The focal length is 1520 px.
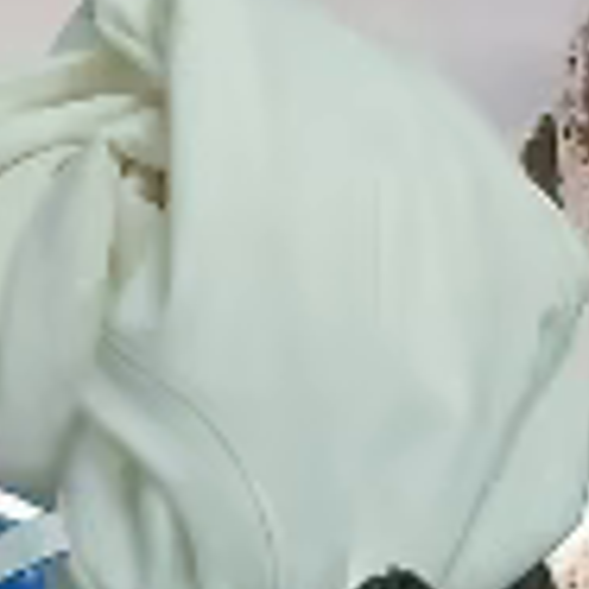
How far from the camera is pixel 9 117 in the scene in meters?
0.599

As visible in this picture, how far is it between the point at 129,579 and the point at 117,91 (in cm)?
19.6

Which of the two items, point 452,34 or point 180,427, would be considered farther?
point 452,34

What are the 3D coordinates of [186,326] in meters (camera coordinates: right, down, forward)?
(-0.036, 0.011, 0.516)

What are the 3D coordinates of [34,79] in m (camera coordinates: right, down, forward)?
(-0.102, -0.084, 0.610)

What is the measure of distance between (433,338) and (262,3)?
0.147 m

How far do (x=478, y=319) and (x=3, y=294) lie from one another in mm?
173

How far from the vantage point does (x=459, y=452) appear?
544mm

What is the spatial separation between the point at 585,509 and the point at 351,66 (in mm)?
194

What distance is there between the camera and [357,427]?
1.745 ft

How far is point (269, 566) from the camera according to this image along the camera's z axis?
1.700 feet

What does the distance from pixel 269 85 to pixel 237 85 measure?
0.012m

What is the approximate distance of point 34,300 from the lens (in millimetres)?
551

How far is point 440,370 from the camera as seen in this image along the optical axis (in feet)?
1.800

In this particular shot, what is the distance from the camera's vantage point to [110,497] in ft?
1.722

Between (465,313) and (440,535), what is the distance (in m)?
0.082

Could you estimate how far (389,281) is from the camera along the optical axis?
55.1cm

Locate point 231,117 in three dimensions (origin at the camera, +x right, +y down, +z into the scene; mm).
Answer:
(-22, -63, 552)

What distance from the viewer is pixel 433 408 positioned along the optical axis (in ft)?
1.784
